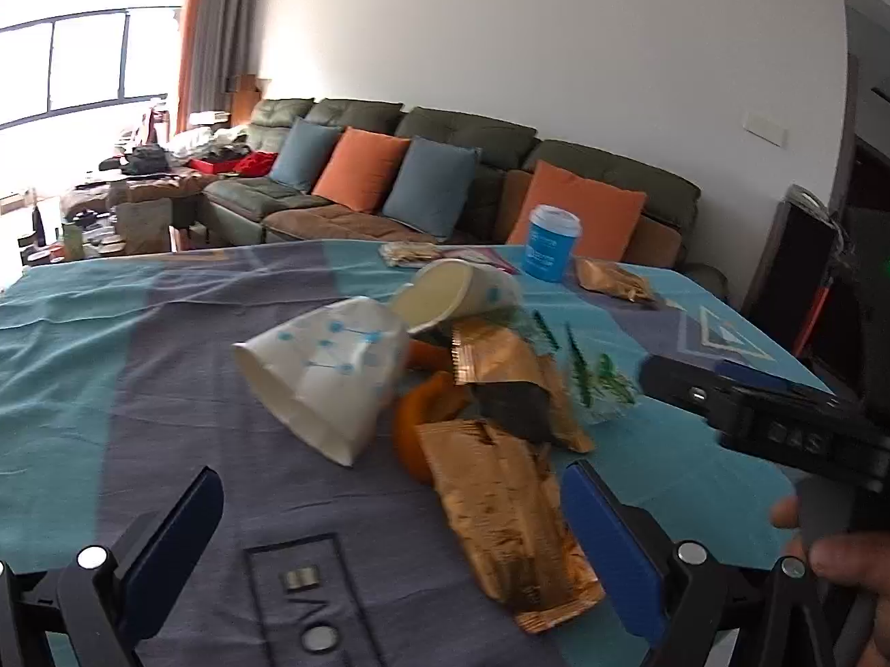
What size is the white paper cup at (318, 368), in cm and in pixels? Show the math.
Real span ≈ 8.3 cm
Edge pixels: (280, 422), (369, 298)
Span in pixels = √((369 − 280)² + (422 − 298)²) = 153 px
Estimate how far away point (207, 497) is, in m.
0.092
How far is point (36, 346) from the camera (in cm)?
22.1
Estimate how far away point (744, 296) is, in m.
1.177
